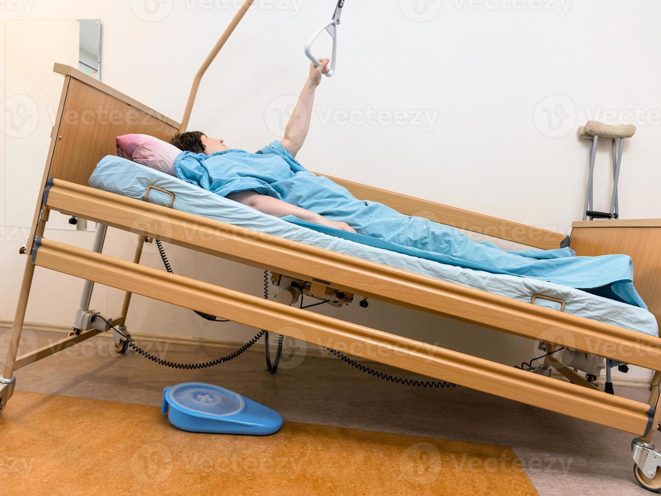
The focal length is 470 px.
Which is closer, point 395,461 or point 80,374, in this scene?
point 395,461

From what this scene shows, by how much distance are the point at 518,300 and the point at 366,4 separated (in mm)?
1744

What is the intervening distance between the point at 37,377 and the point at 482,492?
165cm

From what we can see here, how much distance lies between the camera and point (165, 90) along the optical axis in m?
2.48

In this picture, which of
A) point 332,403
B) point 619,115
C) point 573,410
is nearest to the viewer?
point 573,410

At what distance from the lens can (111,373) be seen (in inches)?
76.3

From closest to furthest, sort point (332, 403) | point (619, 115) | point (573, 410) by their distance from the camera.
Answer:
1. point (573, 410)
2. point (332, 403)
3. point (619, 115)

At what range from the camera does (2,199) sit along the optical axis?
2.53 meters

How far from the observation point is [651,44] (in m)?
2.30

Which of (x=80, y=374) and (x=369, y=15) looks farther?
(x=369, y=15)

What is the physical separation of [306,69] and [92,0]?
1.20 m

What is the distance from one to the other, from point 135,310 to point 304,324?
1527mm

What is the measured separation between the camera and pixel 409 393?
2.06m

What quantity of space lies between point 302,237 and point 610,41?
1.94 meters

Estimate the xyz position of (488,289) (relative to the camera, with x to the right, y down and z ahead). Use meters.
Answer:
(0.47, 0.12, 1.40)

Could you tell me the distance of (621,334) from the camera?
4.36 feet

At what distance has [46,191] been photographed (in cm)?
144

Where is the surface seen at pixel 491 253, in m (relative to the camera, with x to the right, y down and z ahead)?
(0.56, 0.02, 1.64)

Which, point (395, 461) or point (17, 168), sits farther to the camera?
point (17, 168)

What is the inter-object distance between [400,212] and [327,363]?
88 centimetres

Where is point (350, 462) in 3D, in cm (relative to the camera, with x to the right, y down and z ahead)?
(6, 62, 137)

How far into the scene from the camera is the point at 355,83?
240 cm

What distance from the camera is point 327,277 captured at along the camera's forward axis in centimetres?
137
